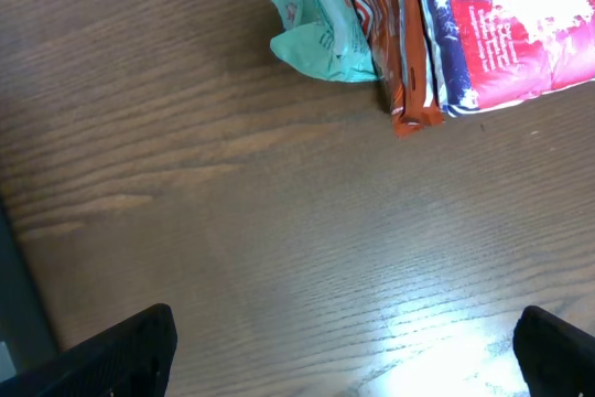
Input: Left or right: which way must the jaws travel to line up with the teal packet near x=321, y=45?
Output: left
Input: How far does the camera sit from the teal packet near x=321, y=45?
Output: 22.0 cm
Input: To point directly at the teal packet near x=321, y=45, which way does the arm need to shift in the wrist camera view, upward or downward?
Output: up
